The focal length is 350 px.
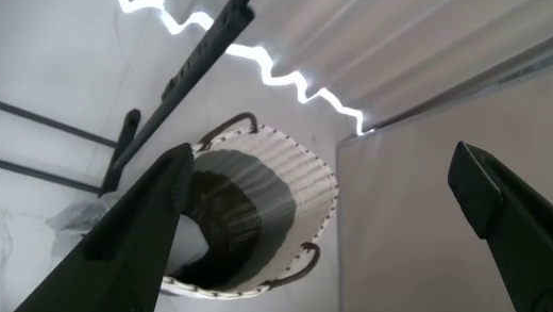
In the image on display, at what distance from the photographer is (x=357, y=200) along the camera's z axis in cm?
141.9

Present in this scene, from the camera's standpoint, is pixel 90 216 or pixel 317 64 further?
pixel 317 64

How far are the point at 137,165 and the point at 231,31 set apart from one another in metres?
0.711

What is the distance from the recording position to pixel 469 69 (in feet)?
4.299

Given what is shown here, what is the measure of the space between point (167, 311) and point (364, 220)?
781 millimetres

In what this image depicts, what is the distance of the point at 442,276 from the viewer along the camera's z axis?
1.060 m

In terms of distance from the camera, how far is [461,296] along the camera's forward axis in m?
0.998

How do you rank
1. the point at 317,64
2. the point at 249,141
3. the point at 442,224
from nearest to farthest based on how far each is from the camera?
the point at 249,141 < the point at 442,224 < the point at 317,64

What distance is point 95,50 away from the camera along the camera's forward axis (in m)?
1.083

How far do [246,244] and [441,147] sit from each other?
770 millimetres

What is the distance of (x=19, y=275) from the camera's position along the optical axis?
0.824 meters

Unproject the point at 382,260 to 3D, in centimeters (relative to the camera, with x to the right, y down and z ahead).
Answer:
(38.8, 38.2, 124.1)

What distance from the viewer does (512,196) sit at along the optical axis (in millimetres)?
147

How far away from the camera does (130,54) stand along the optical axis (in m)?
1.147

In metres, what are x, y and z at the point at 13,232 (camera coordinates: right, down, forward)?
(-0.623, 0.182, 0.845)

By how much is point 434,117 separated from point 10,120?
1.330 meters

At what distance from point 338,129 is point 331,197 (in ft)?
2.726

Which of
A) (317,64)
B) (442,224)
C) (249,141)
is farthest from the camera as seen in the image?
(317,64)

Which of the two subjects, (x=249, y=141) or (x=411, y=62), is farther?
(x=411, y=62)

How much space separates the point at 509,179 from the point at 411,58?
1311 mm

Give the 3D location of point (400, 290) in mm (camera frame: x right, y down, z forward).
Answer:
(424, 459, 1151)

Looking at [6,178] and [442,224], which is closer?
[6,178]

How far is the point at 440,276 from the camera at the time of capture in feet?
3.496
